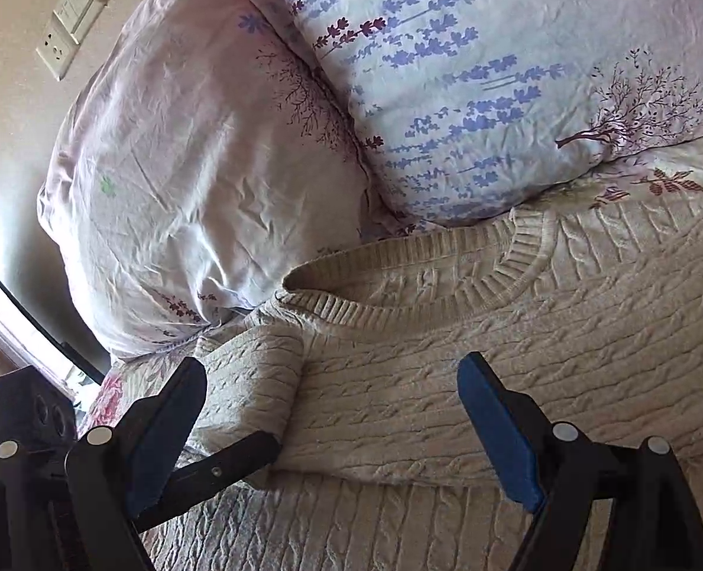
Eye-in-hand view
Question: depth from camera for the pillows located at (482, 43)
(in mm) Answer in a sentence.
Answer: Relative to the camera, the pillows located at (482, 43) sits at a depth of 167 mm.

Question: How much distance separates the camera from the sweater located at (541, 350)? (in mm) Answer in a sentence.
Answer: The estimated depth of the sweater located at (541, 350) from the camera is 169 mm.

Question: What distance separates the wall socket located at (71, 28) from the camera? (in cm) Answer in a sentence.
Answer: The distance from the camera to the wall socket located at (71, 28) is 28.9 cm.

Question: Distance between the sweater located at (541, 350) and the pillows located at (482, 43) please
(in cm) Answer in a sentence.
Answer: From the sweater located at (541, 350) to the pillows located at (482, 43) it is 17.4 cm.

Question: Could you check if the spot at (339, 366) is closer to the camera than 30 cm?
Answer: yes

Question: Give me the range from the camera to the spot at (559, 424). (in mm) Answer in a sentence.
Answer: From the lens, the spot at (559, 424) is about 75 mm away.

